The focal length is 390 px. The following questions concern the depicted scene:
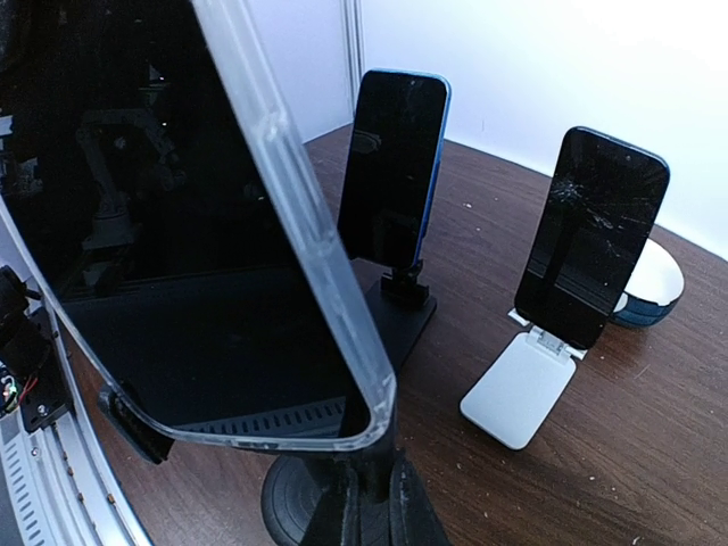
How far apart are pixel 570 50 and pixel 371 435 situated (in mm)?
629

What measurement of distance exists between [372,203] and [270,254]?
23.4 cm

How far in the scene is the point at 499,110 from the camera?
621 millimetres

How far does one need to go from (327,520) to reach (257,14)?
2.433 ft

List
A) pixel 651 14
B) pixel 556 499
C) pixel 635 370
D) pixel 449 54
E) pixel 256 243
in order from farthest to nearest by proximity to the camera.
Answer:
pixel 449 54 → pixel 651 14 → pixel 635 370 → pixel 556 499 → pixel 256 243

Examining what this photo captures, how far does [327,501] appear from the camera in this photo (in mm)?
72

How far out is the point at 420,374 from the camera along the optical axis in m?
0.331

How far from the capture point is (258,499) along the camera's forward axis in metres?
0.250

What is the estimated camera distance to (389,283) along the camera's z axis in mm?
388

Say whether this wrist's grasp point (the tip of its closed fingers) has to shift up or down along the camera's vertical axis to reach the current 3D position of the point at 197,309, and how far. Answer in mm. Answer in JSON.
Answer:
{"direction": "up", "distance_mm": 46}

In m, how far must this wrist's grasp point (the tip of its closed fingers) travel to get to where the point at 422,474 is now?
0.201

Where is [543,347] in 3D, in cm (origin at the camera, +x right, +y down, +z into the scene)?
(15.8, 7.0, 32.4)

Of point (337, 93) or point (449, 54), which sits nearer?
point (449, 54)

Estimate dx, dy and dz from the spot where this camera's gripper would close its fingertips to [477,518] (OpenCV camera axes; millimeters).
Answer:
(76, 124, 141)

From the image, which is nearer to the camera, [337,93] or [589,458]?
[589,458]

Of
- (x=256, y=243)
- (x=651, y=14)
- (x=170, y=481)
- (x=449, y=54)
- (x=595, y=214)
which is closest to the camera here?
(x=256, y=243)

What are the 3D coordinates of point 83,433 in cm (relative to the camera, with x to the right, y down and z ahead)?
(-28.0, 15.9, 28.2)

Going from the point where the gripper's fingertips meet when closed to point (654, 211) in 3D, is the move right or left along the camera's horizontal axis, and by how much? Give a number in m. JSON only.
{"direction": "right", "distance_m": 0.163}

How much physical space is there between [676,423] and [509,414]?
0.174 metres

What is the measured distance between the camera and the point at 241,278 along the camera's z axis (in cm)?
6.7

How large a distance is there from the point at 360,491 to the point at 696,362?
1.373 feet

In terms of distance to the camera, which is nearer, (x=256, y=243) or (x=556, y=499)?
(x=256, y=243)

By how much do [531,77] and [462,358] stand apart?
484 millimetres

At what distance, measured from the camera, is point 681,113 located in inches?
15.58

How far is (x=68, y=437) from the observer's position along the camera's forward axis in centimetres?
27.6

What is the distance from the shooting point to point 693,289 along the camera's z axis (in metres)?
0.377

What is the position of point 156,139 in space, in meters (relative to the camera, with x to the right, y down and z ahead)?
(-0.036, -0.022, 0.056)
